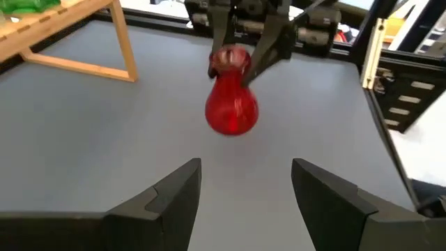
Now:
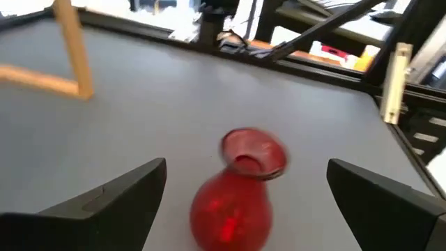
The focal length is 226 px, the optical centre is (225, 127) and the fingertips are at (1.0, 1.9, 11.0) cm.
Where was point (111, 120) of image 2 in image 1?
[152, 97]
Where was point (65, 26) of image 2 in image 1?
[117, 27]
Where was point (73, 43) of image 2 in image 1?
[122, 40]
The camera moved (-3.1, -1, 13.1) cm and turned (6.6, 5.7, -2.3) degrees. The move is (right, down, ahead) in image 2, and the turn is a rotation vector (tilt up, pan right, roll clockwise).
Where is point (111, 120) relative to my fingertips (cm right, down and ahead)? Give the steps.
Match in image 1: (152, 97)
Lens distortion: small, but the point shifts too little to triangulate reliably
Depth ≈ 28.4 cm
Right of the camera = (x − centre x) × depth ÷ focal length = (111 − 225) × 28.4 ÷ 226 = -14.3 cm
Down from the camera = (y − centre y) × depth ÷ focal length = (120 − 127) × 28.4 ÷ 226 = -0.9 cm
Offset = (right, down, depth) − fingertips = (-14.3, -0.9, 28.4) − (1.0, 1.9, 11.0) = (-15.3, -2.8, 17.4) cm
Would the fingertips close on that exact spot? no
